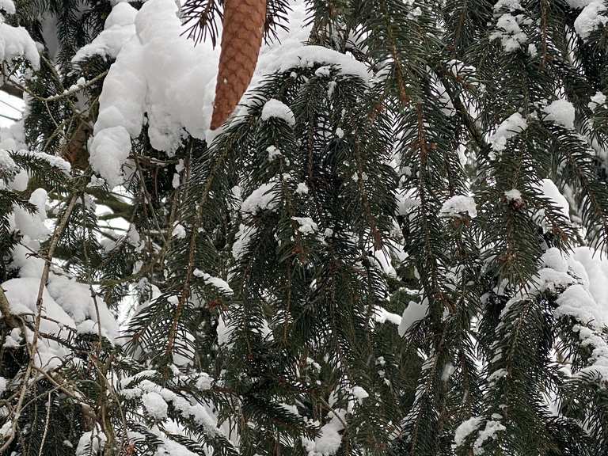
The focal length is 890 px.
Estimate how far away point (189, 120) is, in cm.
116.6
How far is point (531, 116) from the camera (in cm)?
80.4
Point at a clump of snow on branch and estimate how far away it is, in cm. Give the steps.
Pixel: (507, 131)
Edges: (492, 147), (522, 116)
Span in the image = √((522 − 492)² + (147 − 116)²) = 43 px
Real span ≈ 3.8 cm
Distance = focal length × real span ÷ span in the image = 890 × 3.8 ÷ 43 = 78.7 cm
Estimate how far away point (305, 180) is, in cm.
82.2
